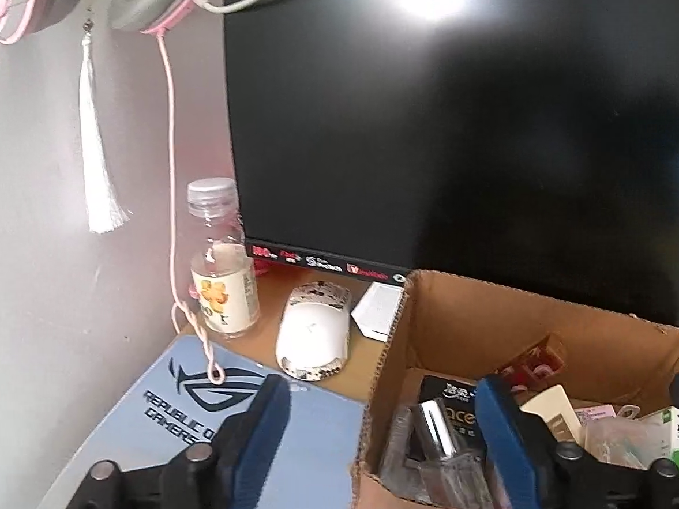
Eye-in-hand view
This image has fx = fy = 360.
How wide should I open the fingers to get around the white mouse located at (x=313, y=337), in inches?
Roughly 2.4 inches.
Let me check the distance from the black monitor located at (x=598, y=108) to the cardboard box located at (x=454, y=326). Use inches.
Roughly 7.1 inches.
